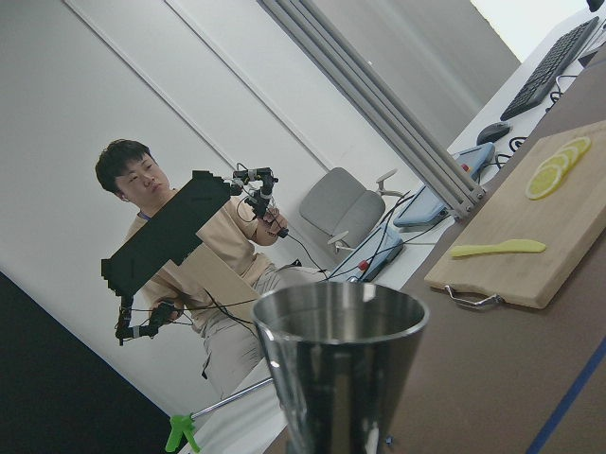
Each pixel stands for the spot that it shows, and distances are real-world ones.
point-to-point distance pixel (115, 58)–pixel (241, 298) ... 6.1 feet
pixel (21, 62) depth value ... 7.6 feet
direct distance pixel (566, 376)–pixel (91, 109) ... 8.5 feet
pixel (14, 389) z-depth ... 7.0 feet
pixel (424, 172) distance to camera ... 2.5 feet
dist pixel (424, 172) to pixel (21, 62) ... 8.0 feet
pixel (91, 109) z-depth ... 7.9 feet
